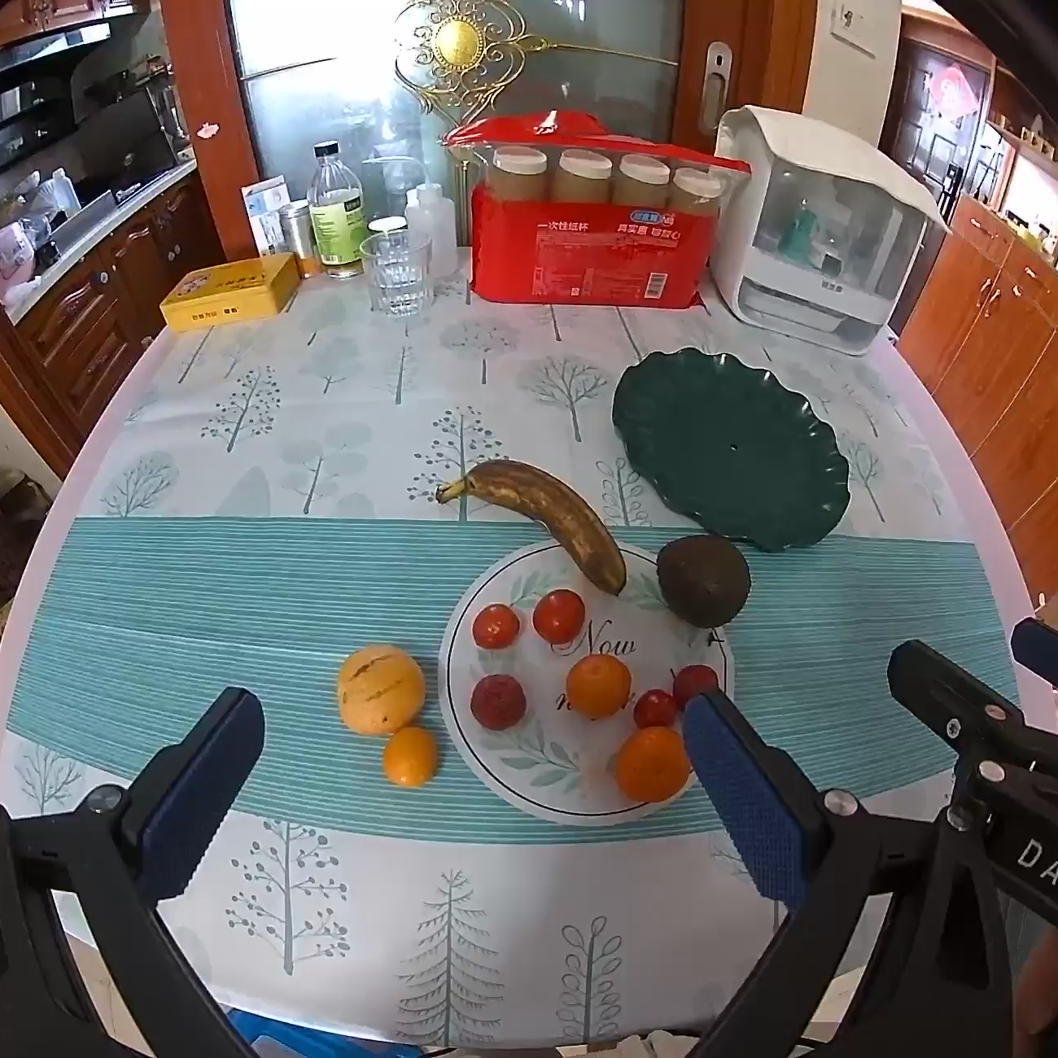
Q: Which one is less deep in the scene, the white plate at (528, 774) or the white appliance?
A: The white plate
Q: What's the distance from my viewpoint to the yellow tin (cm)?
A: 53.0 cm
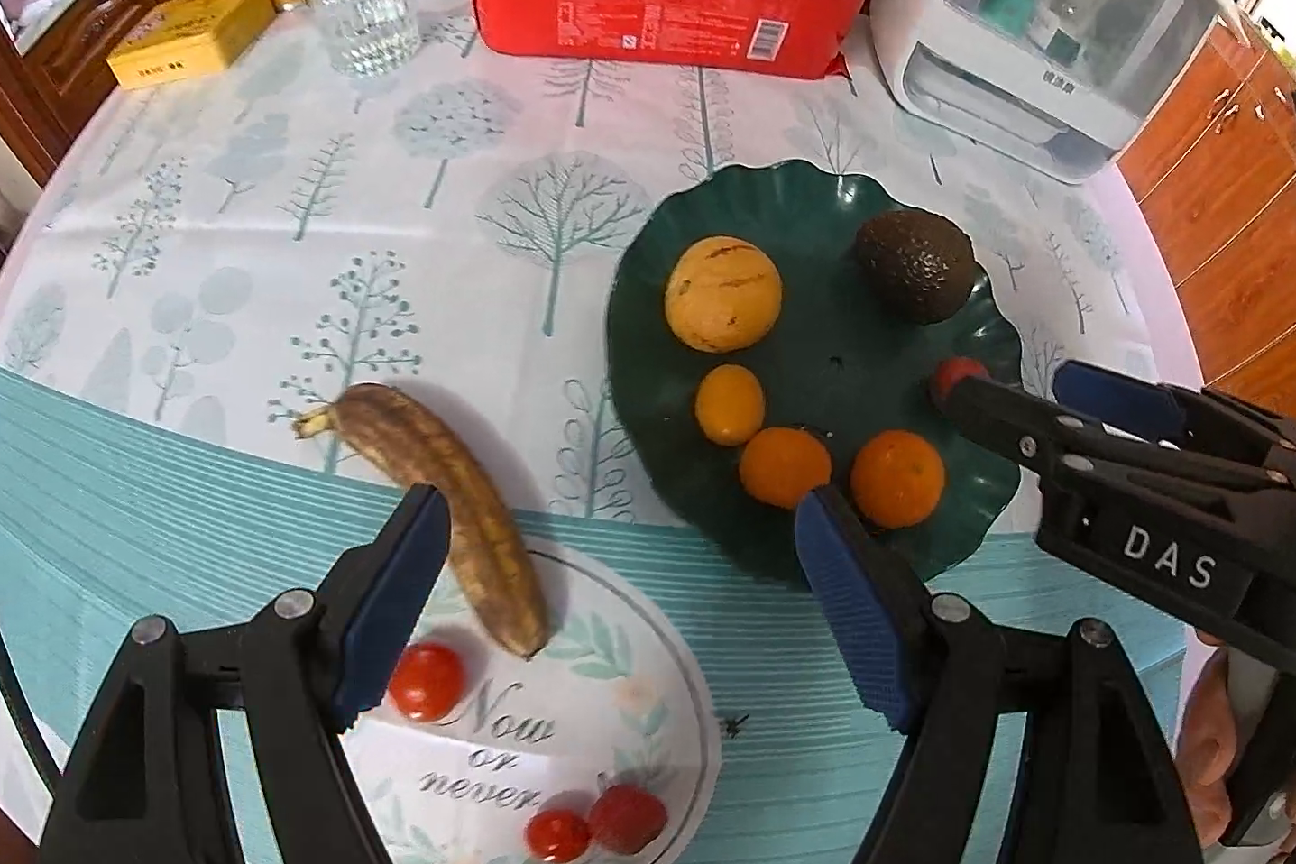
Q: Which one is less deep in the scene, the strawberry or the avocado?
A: The strawberry
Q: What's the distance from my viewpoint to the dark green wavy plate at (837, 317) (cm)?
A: 28.7 cm
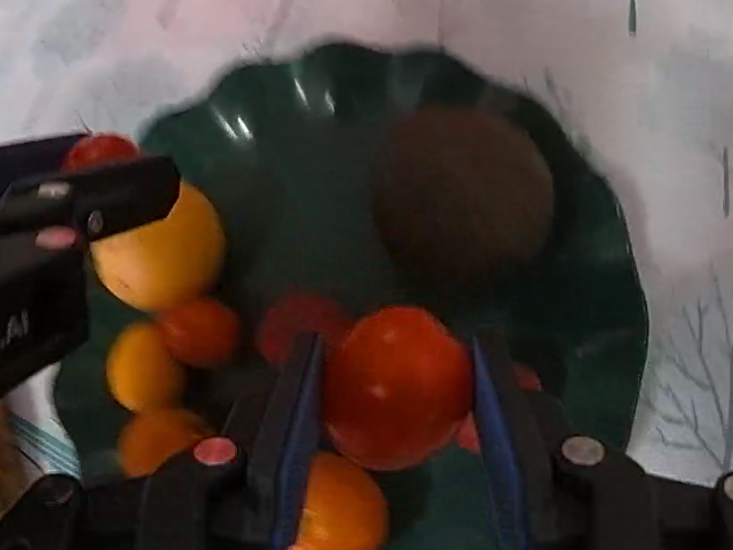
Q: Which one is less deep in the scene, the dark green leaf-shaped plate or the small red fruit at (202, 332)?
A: The small red fruit
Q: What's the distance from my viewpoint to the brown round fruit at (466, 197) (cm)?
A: 16.4 cm
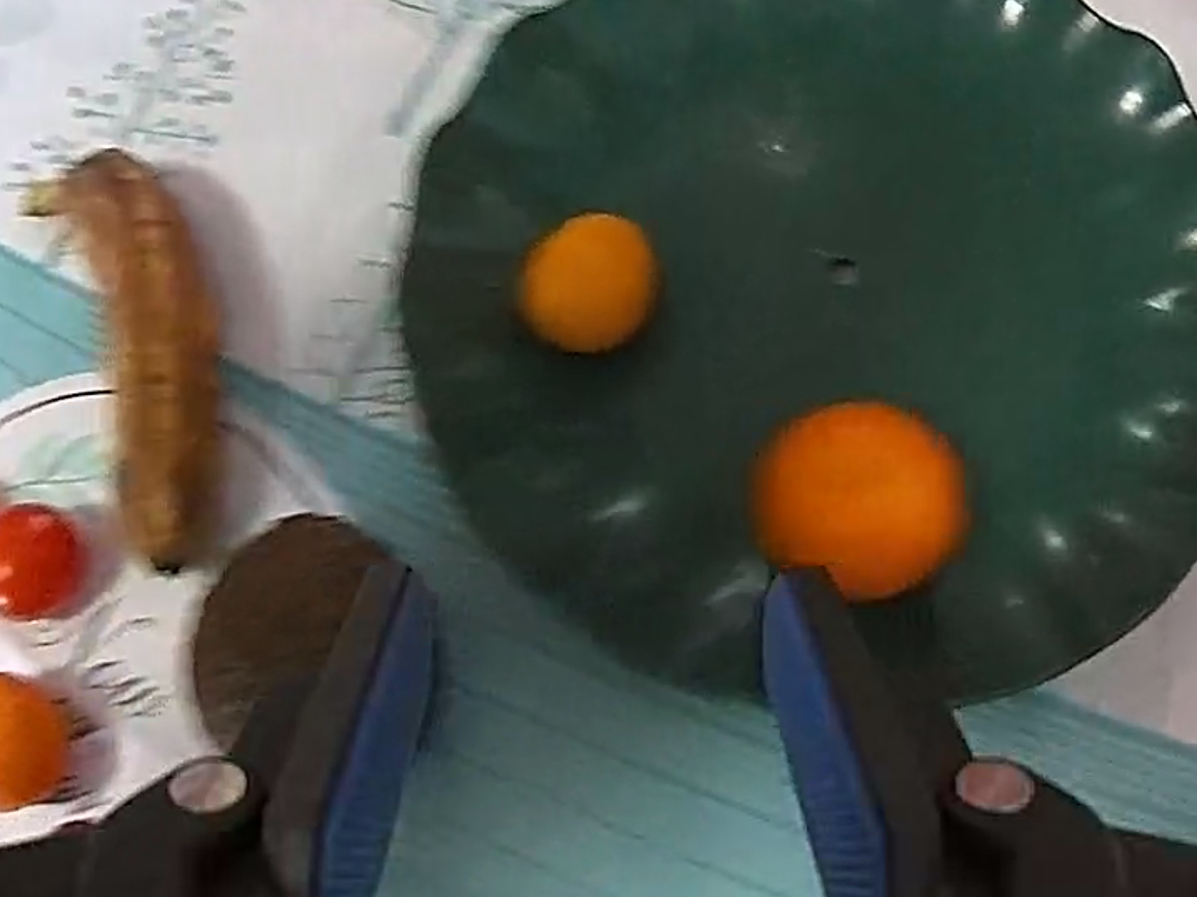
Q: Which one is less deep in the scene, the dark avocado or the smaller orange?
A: The dark avocado
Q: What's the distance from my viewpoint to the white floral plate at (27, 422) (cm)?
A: 29.3 cm
